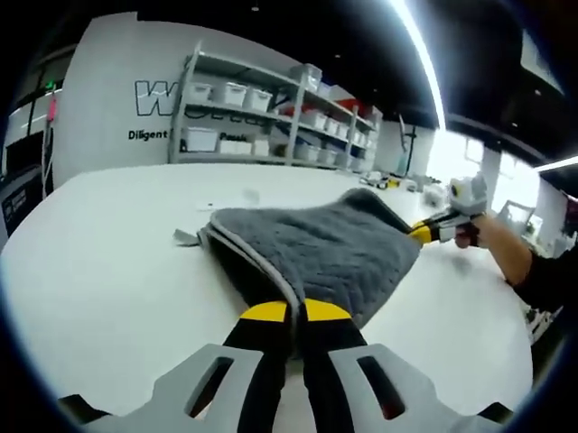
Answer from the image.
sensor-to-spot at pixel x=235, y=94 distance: 1.68 metres.
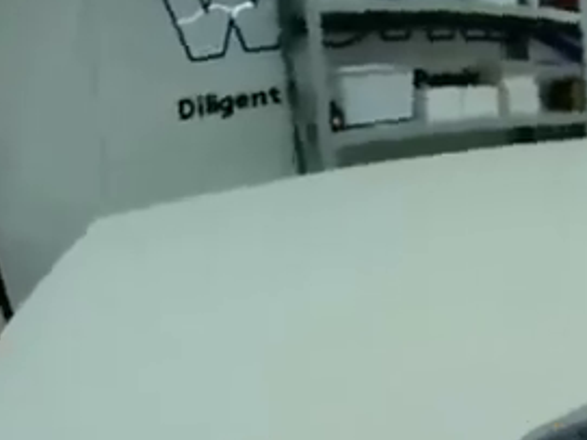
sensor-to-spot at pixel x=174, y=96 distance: 2.23 metres.
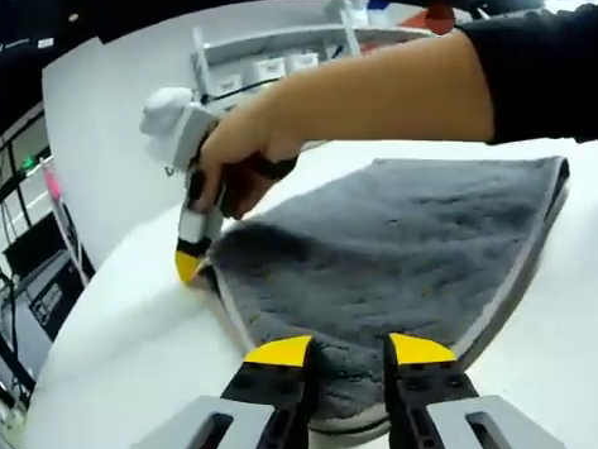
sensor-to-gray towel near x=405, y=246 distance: 0.19 metres.
